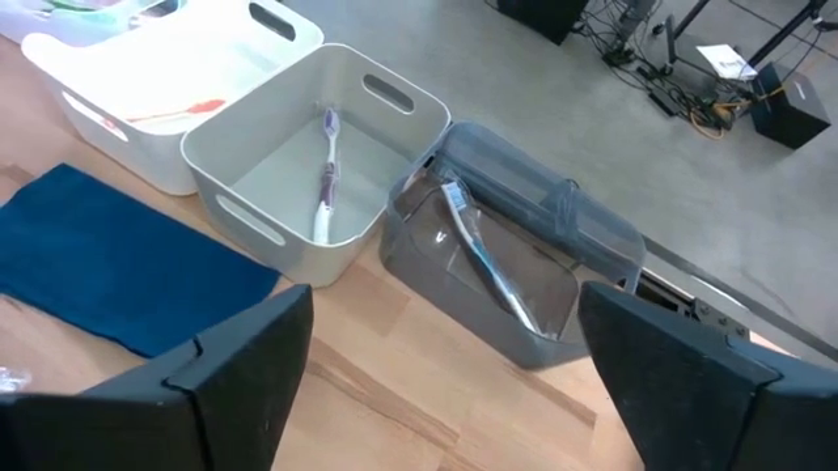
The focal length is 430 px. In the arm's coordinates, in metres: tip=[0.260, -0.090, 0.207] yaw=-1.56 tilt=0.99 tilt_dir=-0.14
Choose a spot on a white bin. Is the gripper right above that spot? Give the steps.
White bin: pixel (254, 151)
Where the gripper would land: (359, 444)
Gap right in the picture ≈ -0.114 m
Gap up in the picture ≈ 0.226 m
Picture right, in the arm's axes = (cos(yaw), sin(yaw)) = (cos(-1.56), sin(-1.56)) = (0.011, -1.000)
Picture up, in the arm's axes = (-sin(yaw), cos(yaw)) = (1.000, 0.011)
Move = gap right × picture right + gap up × picture up = -0.114 × (0.011, -1.000) + 0.226 × (1.000, 0.011) = (0.225, 0.116) m
New position = tip + move = (0.260, -0.090) + (0.225, 0.116) = (0.485, 0.026) m
Length of the move = √(0.225² + 0.116²) = 0.253 m
Lined up (within 0.02 m)? 0.253 ≥ 0.02, so no
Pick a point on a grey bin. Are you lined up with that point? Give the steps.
Grey bin: pixel (559, 242)
Where the gripper would land: (359, 444)
Gap right in the picture ≈ 0.182 m
Gap up in the picture ≈ 0.188 m
Picture right, in the arm's axes = (cos(yaw), sin(yaw)) = (cos(-1.56), sin(-1.56)) = (0.011, -1.000)
Picture up, in the arm's axes = (-sin(yaw), cos(yaw)) = (1.000, 0.011)
Move = gap right × picture right + gap up × picture up = 0.182 × (0.011, -1.000) + 0.188 × (1.000, 0.011) = (0.190, -0.180) m
New position = tip + move = (0.260, -0.090) + (0.190, -0.180) = (0.450, -0.270) m
Length of the move = √(0.190² + (-0.180)²) = 0.262 m
Lined up (within 0.02 m)? 0.262 ≥ 0.02, so no
